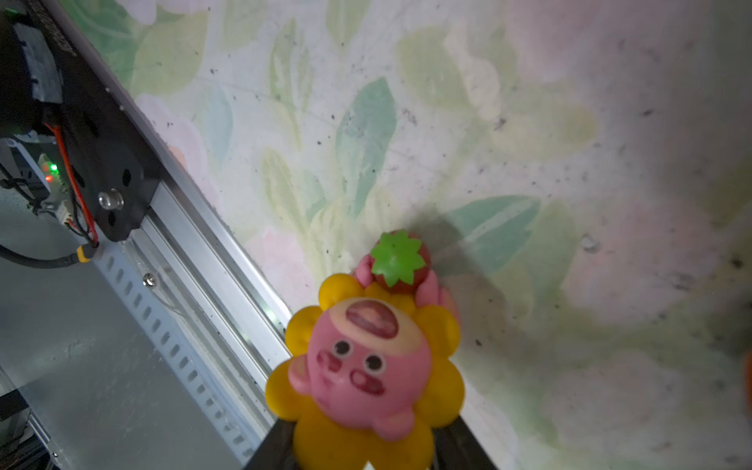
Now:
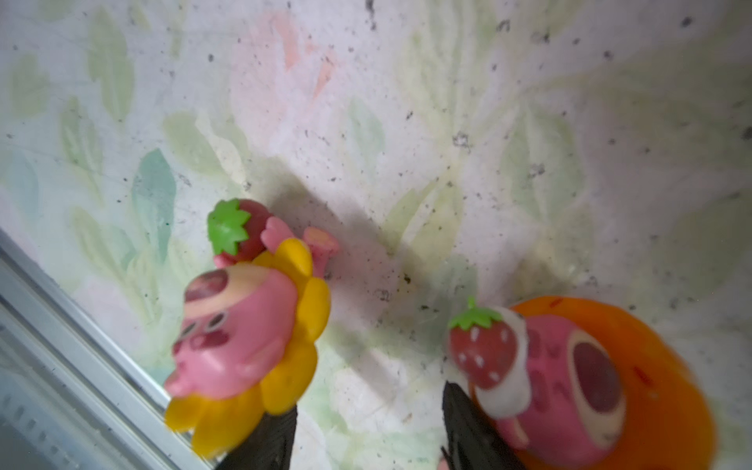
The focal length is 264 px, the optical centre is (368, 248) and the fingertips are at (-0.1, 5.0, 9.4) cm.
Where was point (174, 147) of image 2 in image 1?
[405, 75]
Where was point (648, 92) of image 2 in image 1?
out of view
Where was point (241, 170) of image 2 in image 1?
[495, 103]
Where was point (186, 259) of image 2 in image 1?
[387, 214]
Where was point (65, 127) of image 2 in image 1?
[275, 57]
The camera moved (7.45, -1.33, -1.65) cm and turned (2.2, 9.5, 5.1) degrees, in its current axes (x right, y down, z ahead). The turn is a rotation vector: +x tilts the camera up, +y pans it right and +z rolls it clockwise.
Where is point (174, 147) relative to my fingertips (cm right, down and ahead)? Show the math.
Same point in image 1: (405, 75)
Lens distortion: small
Corrected for the turn = (405, 75) rotated by (-2.2, -9.5, -5.1) degrees = (346, 89)
Disparity in x = 346 - 174 = 172 px
Pixels from centre = 346 - 368 = -22 px
Depth = (focal length * move right - pixels from centre * move ahead) / disparity = (264 * 7.45 - (-22) * (-1.65)) / 172 = (1966.8 - 36.3) / 172 = 1930.5 / 172 = 11.2 cm
Right of the camera ≈ -8.3 cm
Down from the camera ≈ -4.0 cm
From the fingertips = (right, down, depth) - fingertips = (-8.3, -4.0, 11.2) - (-0.1, 5.0, 9.4) = (-8.2, -9.0, 1.8) cm
Would the fingertips close on that exact spot? no
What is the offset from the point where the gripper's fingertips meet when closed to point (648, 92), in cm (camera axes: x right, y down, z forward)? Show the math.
Same point in image 1: out of view, so can't triangulate
Depth by eye ≈ 7.8 cm
Right of the camera ≈ 8.3 cm
Down from the camera ≈ -4.4 cm
From the fingertips = (right, down, depth) - fingertips = (8.3, -4.4, 7.8) - (-0.1, 5.0, 9.4) = (8.4, -9.4, -1.6) cm
Would the fingertips close on that exact spot? no
